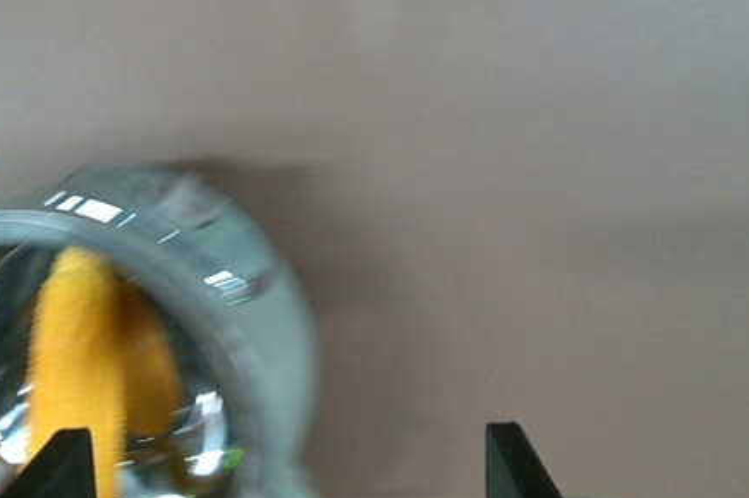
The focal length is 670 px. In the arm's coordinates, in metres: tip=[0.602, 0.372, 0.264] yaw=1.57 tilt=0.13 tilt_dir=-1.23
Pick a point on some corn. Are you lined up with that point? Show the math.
Corn: pixel (71, 354)
Spot straight below the gripper: (367, 223)
Error right in the image: about -0.123 m
Error up in the image: about -0.032 m
Image right, in the arm's axes = (cos(yaw), sin(yaw)) = (cos(1.57), sin(1.57)) = (0.001, 1.000)
Image up, in the arm's axes = (-sin(yaw), cos(yaw)) = (-1.000, 0.001)
Move = error right * image right + error up * image up = -0.123 * (0.001, 1.000) + (-0.032) * (-1.000, 0.001) = (0.032, -0.123) m
Target = tip + move = (0.602, 0.372) + (0.032, -0.123) = (0.634, 0.249) m
Distance to move = sqrt(0.032^2 + (-0.123)^2) = 0.127 m
Lined up (within 0.02 m)? 0.127 >= 0.02, so no
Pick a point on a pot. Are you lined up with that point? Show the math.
Pot: pixel (274, 313)
Spot straight below the gripper: (367, 223)
Error right in the image: about -0.046 m
Error up in the image: about -0.037 m
Image right, in the arm's axes = (cos(yaw), sin(yaw)) = (cos(1.57), sin(1.57)) = (0.001, 1.000)
Image up, in the arm's axes = (-sin(yaw), cos(yaw)) = (-1.000, 0.001)
Move = error right * image right + error up * image up = -0.046 * (0.001, 1.000) + (-0.037) * (-1.000, 0.001) = (0.037, -0.046) m
Target = tip + move = (0.602, 0.372) + (0.037, -0.046) = (0.639, 0.326) m
Distance to move = sqrt(0.037^2 + (-0.046)^2) = 0.059 m
Lined up (within 0.02 m)? 0.059 >= 0.02, so no
